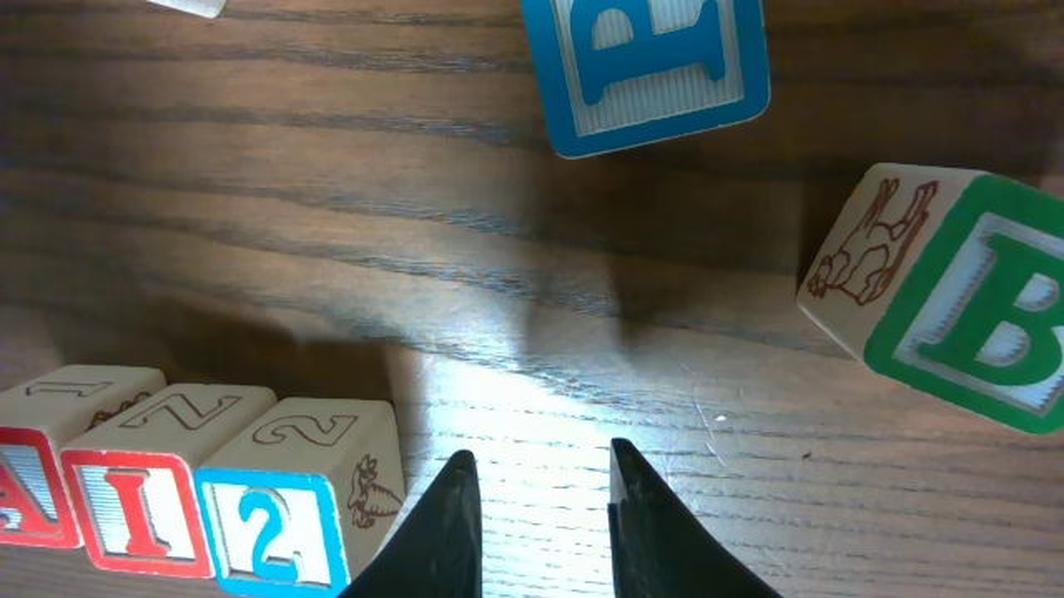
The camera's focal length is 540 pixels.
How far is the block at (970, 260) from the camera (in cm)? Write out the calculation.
Physical span ≈ 3.0 cm
Endpoints: (919, 387), (1004, 178)
Span in the image = √((1004 − 919)² + (387 − 178)²) = 226 px
Depth = focal length × physical span / span in the image = 540 × 3.0 / 226 = 7.2 cm
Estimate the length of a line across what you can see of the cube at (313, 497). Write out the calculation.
Physical span ≈ 4.2 cm
Endpoints: (200, 497), (403, 497)
Span in the image = 403 − 200 = 203 px
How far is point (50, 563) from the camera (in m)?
0.16
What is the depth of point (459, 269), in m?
0.12
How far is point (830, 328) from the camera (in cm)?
8.9
